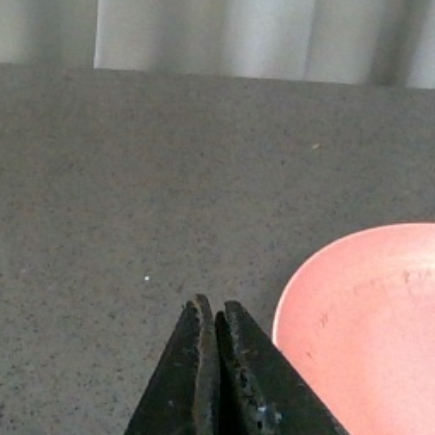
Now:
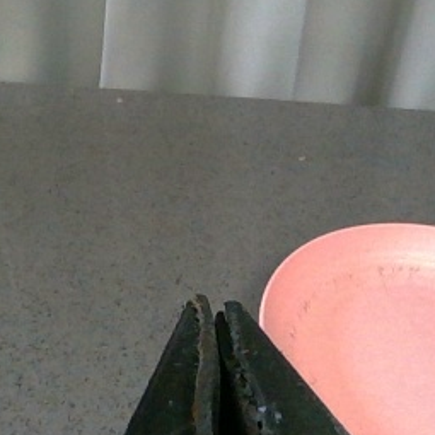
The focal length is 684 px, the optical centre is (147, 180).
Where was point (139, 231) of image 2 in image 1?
[136, 230]
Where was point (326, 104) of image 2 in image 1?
[340, 85]
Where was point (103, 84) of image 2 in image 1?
[97, 64]
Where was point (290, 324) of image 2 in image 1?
[307, 341]
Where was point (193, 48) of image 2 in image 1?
[195, 24]
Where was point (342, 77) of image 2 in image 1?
[357, 55]
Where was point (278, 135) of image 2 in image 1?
[289, 120]
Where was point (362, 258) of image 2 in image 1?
[385, 262]
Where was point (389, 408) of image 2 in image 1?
out of view
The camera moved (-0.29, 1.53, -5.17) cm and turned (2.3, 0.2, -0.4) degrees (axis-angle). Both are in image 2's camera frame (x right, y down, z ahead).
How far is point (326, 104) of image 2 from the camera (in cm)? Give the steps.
Same point in image 1: (340, 85)
Lens distortion: small
Without the rotation = (340, 85) rotated by (-2.3, -0.2, 0.4) degrees = (337, 114)
Parallax in x = 337 - 326 = 11 px
Pixels from centre = 337 - 147 = 190 px
Depth = (focal length · move right - pixels from centre · move ahead) / parallax = (684 · (-0.29) - 190 · (-5.17)) / 11 = (-198.36 - (-982.3)) / 11 = 783.94 / 11 = 71.3 cm
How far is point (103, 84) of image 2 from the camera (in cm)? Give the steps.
Same point in image 1: (97, 64)
Lens distortion: small
Without the rotation = (97, 64) rotated by (-2.3, -0.2, 0.4) degrees = (96, 92)
Parallax in y = 92 - 84 = 8 px, too small to triangulate
Estimated depth ≈ 73.5 cm
